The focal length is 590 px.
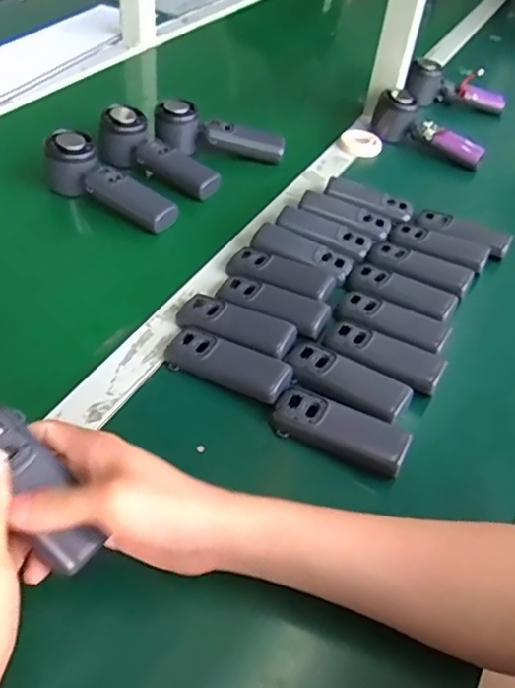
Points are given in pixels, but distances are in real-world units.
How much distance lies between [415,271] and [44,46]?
0.75 metres

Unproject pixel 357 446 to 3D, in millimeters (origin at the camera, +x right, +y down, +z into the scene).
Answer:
(75, 76, 439)

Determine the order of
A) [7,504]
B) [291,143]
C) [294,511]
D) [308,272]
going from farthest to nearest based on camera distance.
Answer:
[291,143] > [308,272] > [294,511] > [7,504]

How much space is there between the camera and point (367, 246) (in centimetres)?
62.2

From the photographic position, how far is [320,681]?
0.38 meters

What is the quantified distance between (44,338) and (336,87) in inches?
25.47

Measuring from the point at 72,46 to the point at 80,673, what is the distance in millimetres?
949

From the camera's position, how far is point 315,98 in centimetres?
104.9

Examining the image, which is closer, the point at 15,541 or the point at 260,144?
the point at 15,541

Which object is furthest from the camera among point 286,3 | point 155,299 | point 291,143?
point 286,3

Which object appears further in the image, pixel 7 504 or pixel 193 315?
pixel 193 315

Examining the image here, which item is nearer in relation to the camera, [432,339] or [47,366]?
[432,339]

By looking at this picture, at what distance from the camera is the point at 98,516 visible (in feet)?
1.05

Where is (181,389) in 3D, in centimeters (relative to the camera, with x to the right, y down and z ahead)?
(-6.2, 3.8, 48.2)

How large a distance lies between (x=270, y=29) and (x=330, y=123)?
808 millimetres

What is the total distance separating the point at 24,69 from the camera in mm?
914

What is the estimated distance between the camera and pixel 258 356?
49.1cm

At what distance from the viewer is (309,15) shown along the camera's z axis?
163.5cm

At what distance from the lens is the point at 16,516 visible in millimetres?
316

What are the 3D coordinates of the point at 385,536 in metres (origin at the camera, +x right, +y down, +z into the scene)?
(0.075, 0.113, 0.345)

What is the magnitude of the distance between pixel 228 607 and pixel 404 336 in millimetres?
273

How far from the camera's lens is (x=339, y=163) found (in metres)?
0.78
